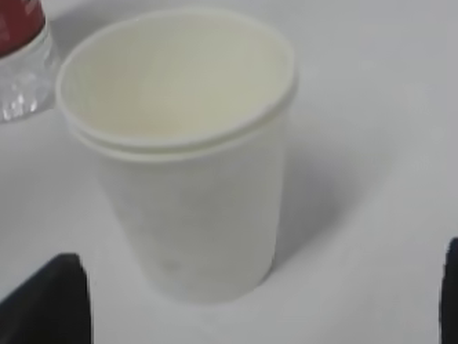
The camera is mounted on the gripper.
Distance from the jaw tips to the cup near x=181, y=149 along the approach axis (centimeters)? Approx. 7.6 cm
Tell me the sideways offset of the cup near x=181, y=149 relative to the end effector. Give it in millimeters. Left by 23 mm
